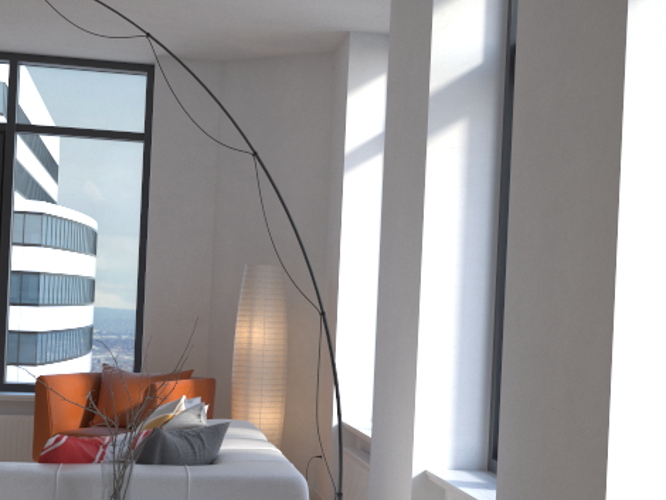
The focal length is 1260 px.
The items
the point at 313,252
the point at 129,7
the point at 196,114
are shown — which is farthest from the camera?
the point at 196,114

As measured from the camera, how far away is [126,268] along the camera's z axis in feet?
30.7

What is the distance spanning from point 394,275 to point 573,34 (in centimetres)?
255

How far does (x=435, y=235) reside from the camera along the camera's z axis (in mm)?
5489

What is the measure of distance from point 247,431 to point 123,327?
395 centimetres

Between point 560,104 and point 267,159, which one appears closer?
point 560,104

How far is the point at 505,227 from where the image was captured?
5478 millimetres

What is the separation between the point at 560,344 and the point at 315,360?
488 cm

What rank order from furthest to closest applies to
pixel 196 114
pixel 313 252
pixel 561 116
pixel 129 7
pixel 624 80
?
pixel 196 114
pixel 313 252
pixel 129 7
pixel 561 116
pixel 624 80

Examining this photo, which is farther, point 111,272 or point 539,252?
point 111,272

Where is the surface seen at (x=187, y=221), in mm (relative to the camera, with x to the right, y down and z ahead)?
(-1015, -195, 8964)

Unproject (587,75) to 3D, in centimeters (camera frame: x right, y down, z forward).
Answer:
(71, -49, 351)

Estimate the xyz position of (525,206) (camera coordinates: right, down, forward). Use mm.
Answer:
(617, -141, 4016)

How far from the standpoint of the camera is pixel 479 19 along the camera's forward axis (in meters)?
5.56

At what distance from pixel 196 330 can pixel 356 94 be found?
221 cm

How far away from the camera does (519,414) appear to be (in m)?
3.94

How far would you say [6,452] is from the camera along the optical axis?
876 cm

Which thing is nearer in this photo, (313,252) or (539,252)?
(539,252)

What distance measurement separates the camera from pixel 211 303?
29.4ft

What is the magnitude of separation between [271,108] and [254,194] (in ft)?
1.98

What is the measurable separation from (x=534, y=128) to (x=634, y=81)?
750mm

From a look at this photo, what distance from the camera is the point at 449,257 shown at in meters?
5.50

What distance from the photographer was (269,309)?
8.08 metres
